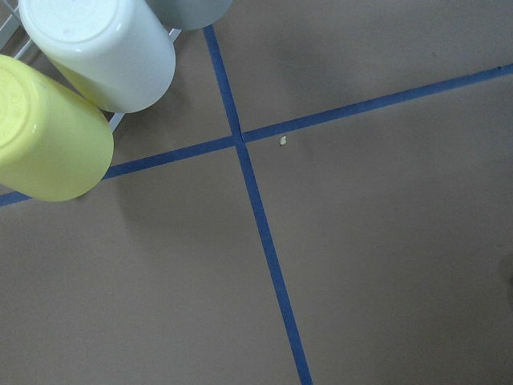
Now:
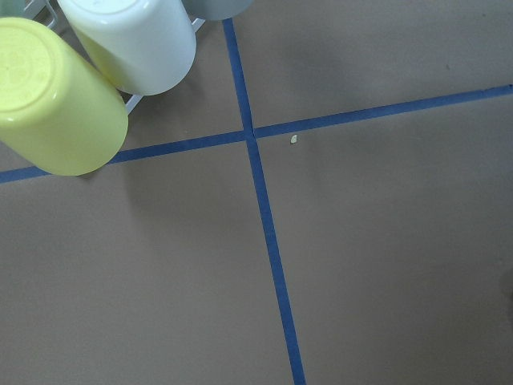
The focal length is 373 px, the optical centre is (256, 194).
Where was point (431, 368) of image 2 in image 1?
[435, 358]
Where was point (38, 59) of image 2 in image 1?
[13, 95]
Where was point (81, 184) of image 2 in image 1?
[74, 204]
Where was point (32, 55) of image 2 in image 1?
[6, 91]
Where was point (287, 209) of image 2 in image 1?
[282, 212]
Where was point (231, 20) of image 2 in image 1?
[211, 26]
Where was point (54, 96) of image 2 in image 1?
[32, 131]
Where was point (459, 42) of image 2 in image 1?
[444, 28]
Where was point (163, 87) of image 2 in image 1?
[144, 105]
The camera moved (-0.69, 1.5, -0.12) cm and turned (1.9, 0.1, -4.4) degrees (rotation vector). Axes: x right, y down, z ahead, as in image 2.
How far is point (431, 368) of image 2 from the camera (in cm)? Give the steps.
Match in image 1: (435, 358)
Lens distortion: small
Without the rotation = (435, 358) rotated by (-1.9, -0.1, 4.4) degrees = (423, 386)
Shift in y = 386 − 368 = 18 px
Pixels from centre = 386 − 194 = 192 px
Depth = (focal length × move down − pixels from centre × move ahead) / shift = (373 × 1.5 − 192 × (-0.12)) / 18 = (559.5 − (-23.04)) / 18 = 582.54 / 18 = 32.4 cm
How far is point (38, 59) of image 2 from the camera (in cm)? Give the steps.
Match in image 1: (13, 95)
Lens distortion: small
Without the rotation = (13, 95) rotated by (-1.9, -0.1, 4.4) degrees = (22, 90)
Shift in y = 90 − 59 = 31 px
Pixels from centre = 90 − 194 = -104 px
Depth = (focal length × move down − pixels from centre × move ahead) / shift = (373 × 1.5 − (-104) × (-0.12)) / 31 = (559.5 − 12.48) / 31 = 547.02 / 31 = 17.6 cm
